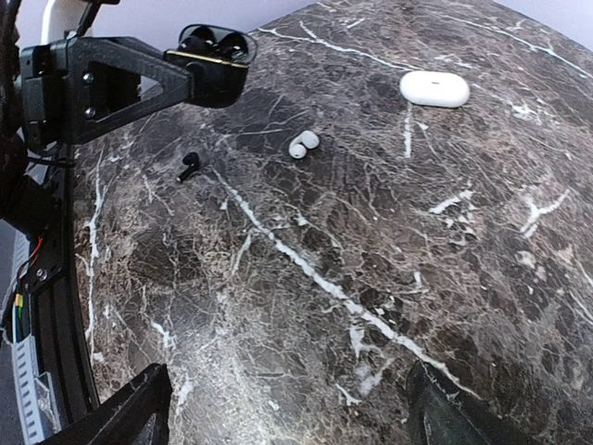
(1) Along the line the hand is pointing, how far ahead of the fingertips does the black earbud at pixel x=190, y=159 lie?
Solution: 9 inches.
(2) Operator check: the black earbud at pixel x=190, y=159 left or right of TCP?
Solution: It's left for the black earbud at pixel x=190, y=159.
